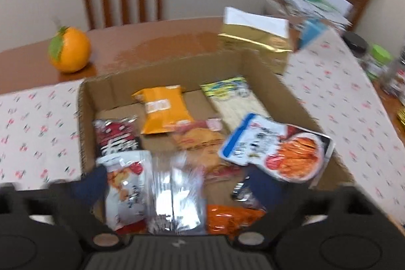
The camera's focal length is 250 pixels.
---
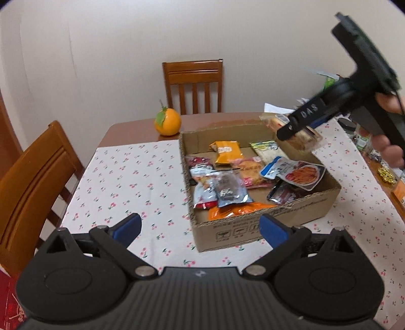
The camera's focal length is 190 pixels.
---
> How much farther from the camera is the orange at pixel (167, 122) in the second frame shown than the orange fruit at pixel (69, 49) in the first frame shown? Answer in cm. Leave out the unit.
12.6
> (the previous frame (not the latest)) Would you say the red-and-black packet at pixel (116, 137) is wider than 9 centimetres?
no
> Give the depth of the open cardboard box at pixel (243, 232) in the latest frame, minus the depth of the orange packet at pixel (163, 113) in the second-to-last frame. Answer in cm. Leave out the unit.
-5.2
